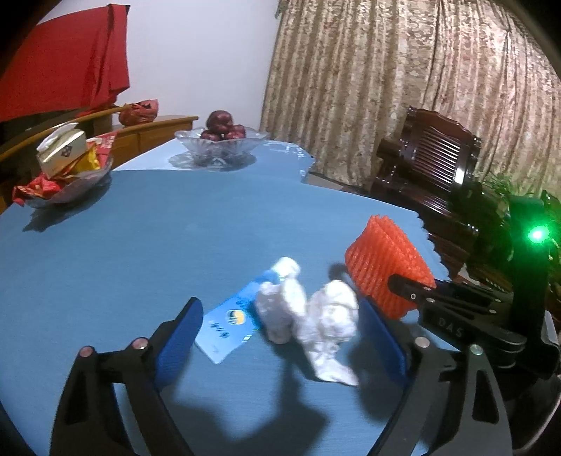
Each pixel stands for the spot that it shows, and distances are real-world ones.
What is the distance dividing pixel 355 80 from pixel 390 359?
7.422 ft

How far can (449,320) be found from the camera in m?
0.094

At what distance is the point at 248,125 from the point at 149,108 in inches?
54.20

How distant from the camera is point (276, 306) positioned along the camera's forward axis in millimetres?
173

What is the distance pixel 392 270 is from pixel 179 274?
0.231 meters

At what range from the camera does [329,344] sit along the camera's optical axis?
6.04 inches

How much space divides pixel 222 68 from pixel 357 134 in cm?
143.0

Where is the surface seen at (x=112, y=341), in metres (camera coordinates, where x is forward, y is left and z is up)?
(0.141, 0.162, -0.099)

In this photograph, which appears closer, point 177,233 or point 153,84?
point 177,233

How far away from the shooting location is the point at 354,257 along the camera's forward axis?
0.228 m

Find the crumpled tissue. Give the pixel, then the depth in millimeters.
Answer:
(326, 316), 150 millimeters

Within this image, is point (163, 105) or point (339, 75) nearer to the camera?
point (163, 105)

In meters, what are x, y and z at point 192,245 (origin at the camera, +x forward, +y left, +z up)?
(0.274, 0.118, -0.010)

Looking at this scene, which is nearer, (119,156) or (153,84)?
(119,156)

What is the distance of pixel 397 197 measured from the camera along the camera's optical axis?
3.659ft

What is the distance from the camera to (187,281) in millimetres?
224

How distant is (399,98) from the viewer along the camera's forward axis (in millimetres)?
1391

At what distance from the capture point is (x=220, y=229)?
312 mm
